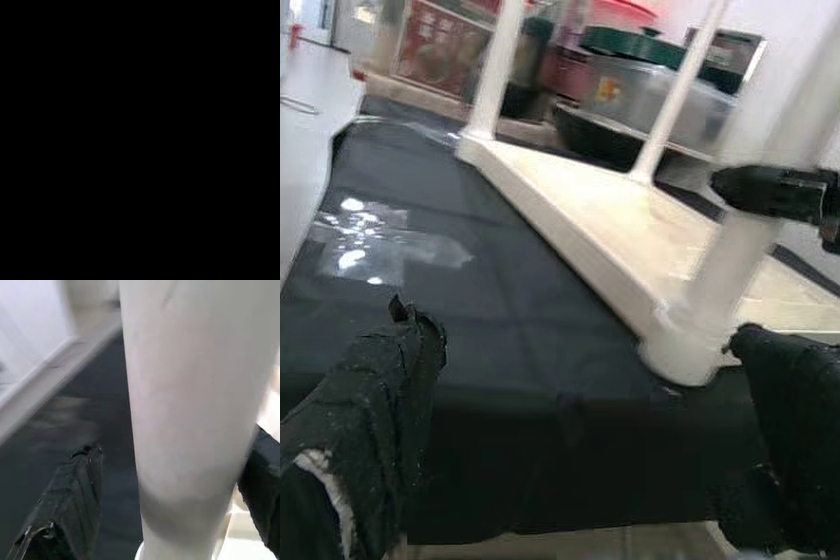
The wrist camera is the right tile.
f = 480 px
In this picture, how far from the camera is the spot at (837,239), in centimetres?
26.9 cm
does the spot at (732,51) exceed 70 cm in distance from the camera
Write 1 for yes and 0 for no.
1
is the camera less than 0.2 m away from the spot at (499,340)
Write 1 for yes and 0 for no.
0
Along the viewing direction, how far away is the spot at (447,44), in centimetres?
119.3 cm
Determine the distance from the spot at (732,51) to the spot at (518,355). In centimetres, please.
111.5 cm
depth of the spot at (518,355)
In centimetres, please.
30.0 cm
